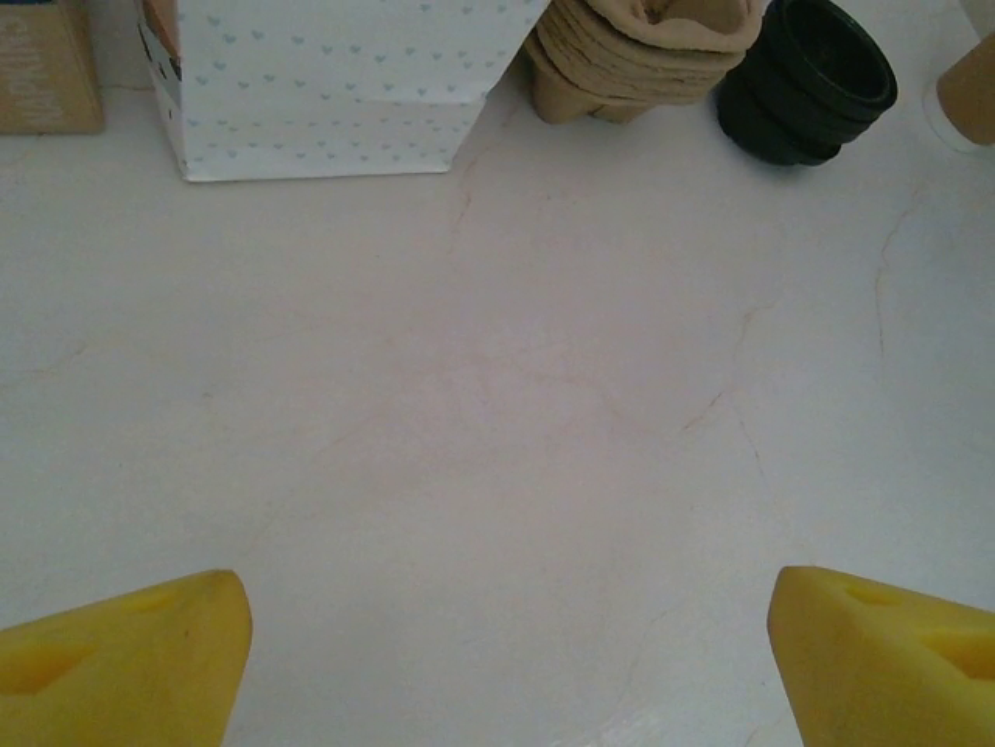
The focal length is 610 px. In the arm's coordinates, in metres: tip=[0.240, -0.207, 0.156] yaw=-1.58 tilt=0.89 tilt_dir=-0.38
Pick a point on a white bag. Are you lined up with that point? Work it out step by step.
White bag: at (285, 89)
Going straight down, the gripper lands at: (350, 604)
Offset right in the picture ≈ -0.043 m
Offset up in the picture ≈ 0.161 m
Picture right, in the arm's axes = (cos(yaw), sin(yaw)) = (cos(-1.58), sin(-1.58)) = (-0.009, -1.000)
Picture up, in the arm's axes = (-sin(yaw), cos(yaw)) = (1.000, -0.009)
Move = offset right × picture right + offset up × picture up = -0.043 × (-0.009, -1.000) + 0.161 × (1.000, -0.009) = (0.161, 0.042) m
New position = tip + move = (0.240, -0.207) + (0.161, 0.042) = (0.401, -0.165) m
Length of the move = √(0.161² + 0.042²) = 0.166 m
Lined up (within 0.02 m)? 0.166 ≥ 0.02, so no
